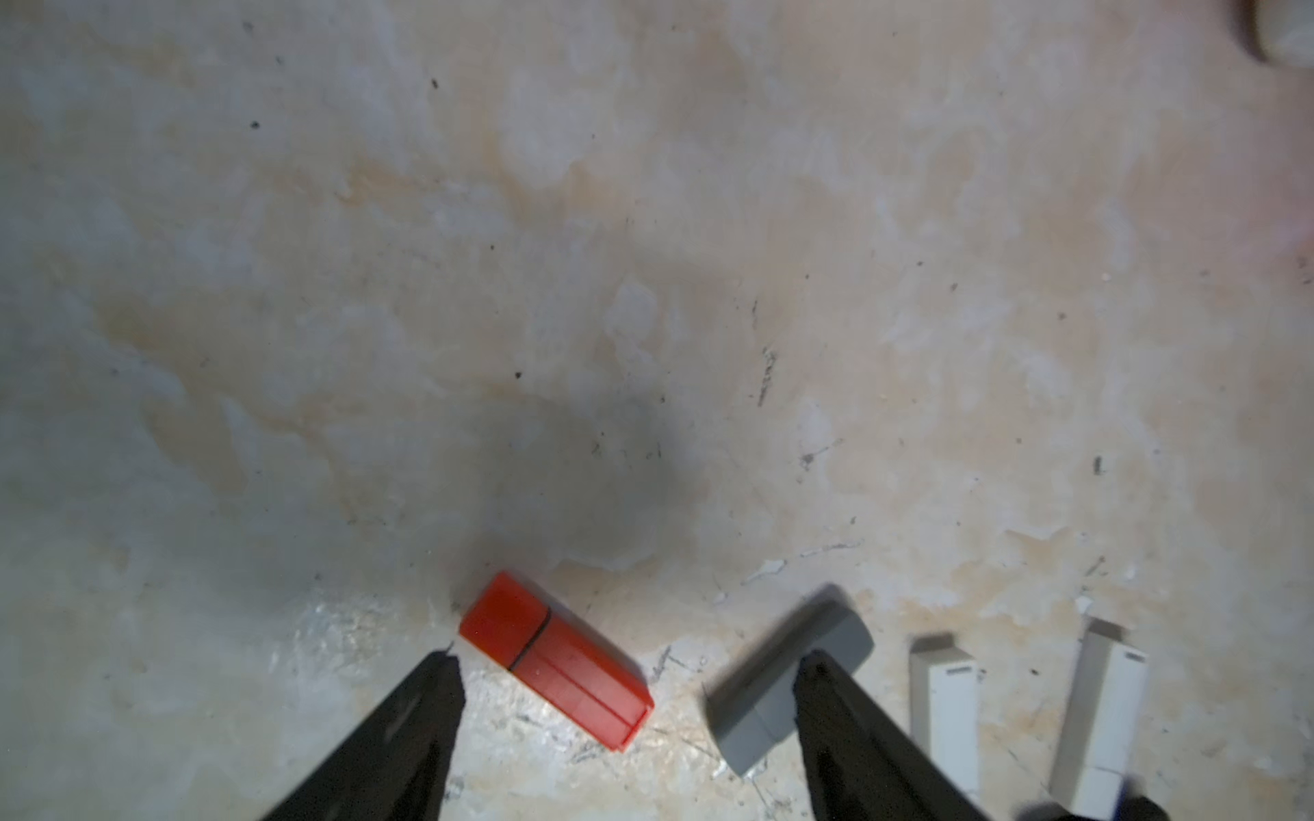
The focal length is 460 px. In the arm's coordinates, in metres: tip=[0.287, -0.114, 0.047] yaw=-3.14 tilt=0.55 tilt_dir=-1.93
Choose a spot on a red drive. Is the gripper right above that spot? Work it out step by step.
Red drive: at (513, 625)
Going straight down, the gripper lands at: (613, 607)
Error right in the image ≈ -0.026 m
Error up in the image ≈ 0.000 m
Image right, in the arm's axes = (cos(yaw), sin(yaw)) = (cos(-3.14), sin(-3.14)) = (-1.000, -0.002)
Image up, in the arm's axes = (-sin(yaw), cos(yaw)) = (0.002, -1.000)
Move = error right × image right + error up × image up = -0.026 × (-1.000, -0.002) + 0.000 × (0.002, -1.000) = (0.026, 0.000) m
Goal = tip + move = (0.287, -0.114) + (0.026, 0.000) = (0.313, -0.114) m
Distance to move = √(0.026² + 0.000²) = 0.026 m
Lined up (within 0.02 m)? 0.026 ≥ 0.02, so no
